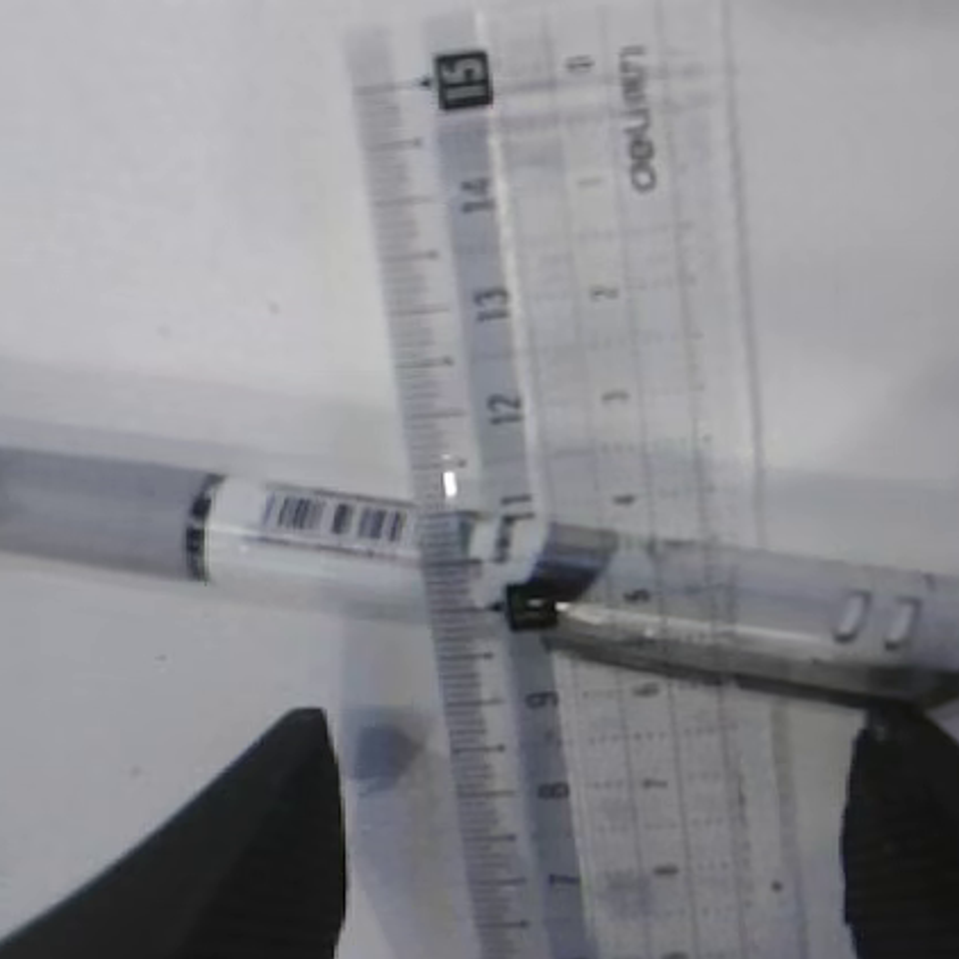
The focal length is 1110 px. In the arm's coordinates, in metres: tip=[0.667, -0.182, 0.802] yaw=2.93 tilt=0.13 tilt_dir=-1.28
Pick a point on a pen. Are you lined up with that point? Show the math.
Pen: pixel (96, 512)
Spot straight below the gripper: (587, 724)
Error right in the picture ≈ -0.050 m
Error up in the picture ≈ 0.024 m
Picture right, in the arm's axes = (cos(yaw), sin(yaw)) = (cos(2.93), sin(2.93)) = (-0.978, 0.210)
Picture up, in the arm's axes = (-sin(yaw), cos(yaw)) = (-0.210, -0.978)
Move = error right × picture right + error up × picture up = -0.050 × (-0.978, 0.210) + 0.024 × (-0.210, -0.978) = (0.044, -0.034) m
Goal = tip + move = (0.667, -0.182) + (0.044, -0.034) = (0.711, -0.216) m
Distance to move = √(0.044² + (-0.034)²) = 0.056 m
Lined up (within 0.02 m)? 0.056 ≥ 0.02, so no
